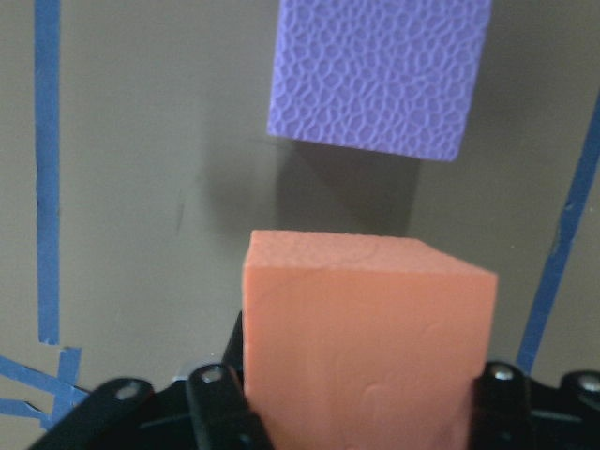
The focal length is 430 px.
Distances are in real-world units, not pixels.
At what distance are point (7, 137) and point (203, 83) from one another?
0.290 feet

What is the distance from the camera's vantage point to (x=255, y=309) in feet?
0.333

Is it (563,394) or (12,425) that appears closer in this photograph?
(563,394)

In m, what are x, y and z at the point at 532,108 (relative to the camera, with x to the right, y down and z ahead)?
(0.099, -0.051, 0.188)

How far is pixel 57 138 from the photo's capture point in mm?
187

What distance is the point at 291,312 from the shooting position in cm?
10.2

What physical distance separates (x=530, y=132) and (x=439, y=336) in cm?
12.7

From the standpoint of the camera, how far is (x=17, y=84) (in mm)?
182

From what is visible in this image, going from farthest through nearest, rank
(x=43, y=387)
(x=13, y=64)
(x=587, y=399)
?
(x=43, y=387)
(x=13, y=64)
(x=587, y=399)

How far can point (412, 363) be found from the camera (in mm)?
107

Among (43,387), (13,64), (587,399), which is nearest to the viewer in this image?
(587,399)

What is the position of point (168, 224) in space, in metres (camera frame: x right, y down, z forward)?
(-0.060, -0.001, 0.196)

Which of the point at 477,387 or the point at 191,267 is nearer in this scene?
the point at 477,387

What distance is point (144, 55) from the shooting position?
0.180 meters

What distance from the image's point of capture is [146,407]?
0.329 feet

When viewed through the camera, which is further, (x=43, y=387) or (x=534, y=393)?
(x=43, y=387)

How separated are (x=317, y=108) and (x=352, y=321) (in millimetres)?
61

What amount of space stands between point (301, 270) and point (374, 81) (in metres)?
0.061

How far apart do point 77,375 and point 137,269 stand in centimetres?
6.3

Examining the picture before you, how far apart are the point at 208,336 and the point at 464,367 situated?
0.435ft

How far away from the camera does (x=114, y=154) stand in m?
0.189

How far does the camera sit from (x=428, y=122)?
128 mm

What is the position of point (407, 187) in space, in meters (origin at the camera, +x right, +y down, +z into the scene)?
(0.047, -0.018, 0.194)
